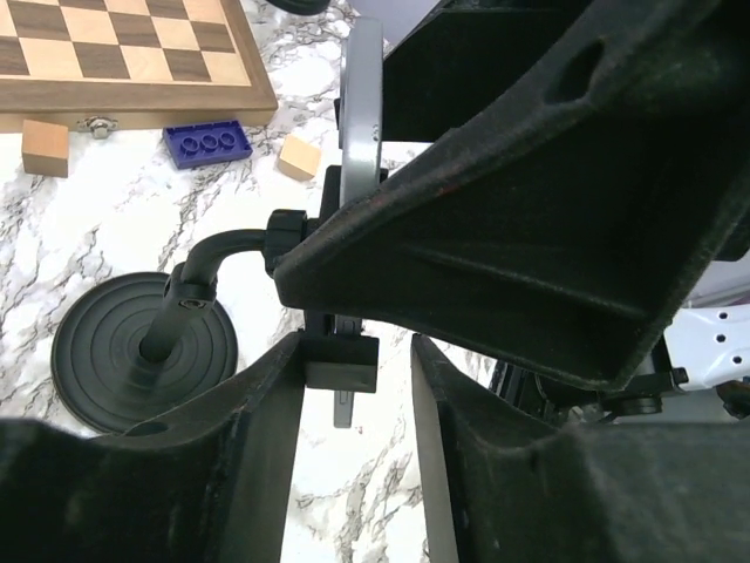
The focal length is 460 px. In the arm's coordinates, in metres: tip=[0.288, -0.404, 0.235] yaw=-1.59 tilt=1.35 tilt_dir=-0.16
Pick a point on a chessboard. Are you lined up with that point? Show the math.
Chessboard: pixel (134, 63)
Going straight down, the gripper lands at: (358, 344)
Gap right in the image ~ -0.102 m
Gap up in the image ~ 0.252 m
Image right, in the arm's axes = (cos(yaw), sin(yaw)) = (cos(-1.59), sin(-1.59)) = (-0.019, -1.000)
Image up, in the arm's axes = (-sin(yaw), cos(yaw)) = (1.000, -0.019)
Move = gap right * image right + gap up * image up = -0.102 * (-0.019, -1.000) + 0.252 * (1.000, -0.019) = (0.254, 0.097) m
New position = tip + move = (0.288, -0.404) + (0.254, 0.097) = (0.542, -0.307) m
Length of the move = sqrt(0.254**2 + 0.097**2) = 0.272 m
Lined up (within 0.02 m)? 0.272 >= 0.02, so no
